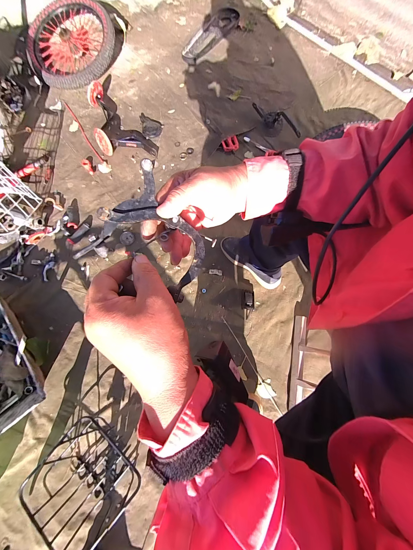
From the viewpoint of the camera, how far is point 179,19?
4.150ft

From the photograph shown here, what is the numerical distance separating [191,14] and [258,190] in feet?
6.244

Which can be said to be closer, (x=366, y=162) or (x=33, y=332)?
(x=366, y=162)

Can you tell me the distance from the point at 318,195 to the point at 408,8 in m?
1.549

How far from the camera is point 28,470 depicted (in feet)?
2.092

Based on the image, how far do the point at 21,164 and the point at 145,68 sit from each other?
0.861 meters

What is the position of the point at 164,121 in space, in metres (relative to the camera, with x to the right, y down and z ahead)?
(-0.219, -0.792, 1.071)

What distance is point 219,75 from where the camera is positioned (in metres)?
1.150

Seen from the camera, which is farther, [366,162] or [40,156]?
[40,156]

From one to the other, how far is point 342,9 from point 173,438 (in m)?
1.891

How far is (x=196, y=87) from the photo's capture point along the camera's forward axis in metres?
1.117

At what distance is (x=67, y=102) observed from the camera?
111.1 centimetres

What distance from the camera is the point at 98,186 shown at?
94.4 centimetres

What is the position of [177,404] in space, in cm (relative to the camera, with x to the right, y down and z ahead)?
(-2.2, 9.8, 15.7)

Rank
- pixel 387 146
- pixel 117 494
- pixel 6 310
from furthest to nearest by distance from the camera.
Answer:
1. pixel 6 310
2. pixel 117 494
3. pixel 387 146

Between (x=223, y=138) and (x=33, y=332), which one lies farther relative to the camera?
(x=223, y=138)

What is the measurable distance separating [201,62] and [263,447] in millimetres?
1714

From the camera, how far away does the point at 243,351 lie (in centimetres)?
73.9

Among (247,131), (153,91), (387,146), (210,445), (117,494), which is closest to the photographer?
(210,445)

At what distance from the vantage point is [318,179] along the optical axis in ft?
0.826

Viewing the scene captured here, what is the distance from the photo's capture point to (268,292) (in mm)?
794

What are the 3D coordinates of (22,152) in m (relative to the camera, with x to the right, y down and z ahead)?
(-0.914, -0.608, 1.028)

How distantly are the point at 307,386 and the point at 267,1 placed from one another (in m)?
2.045
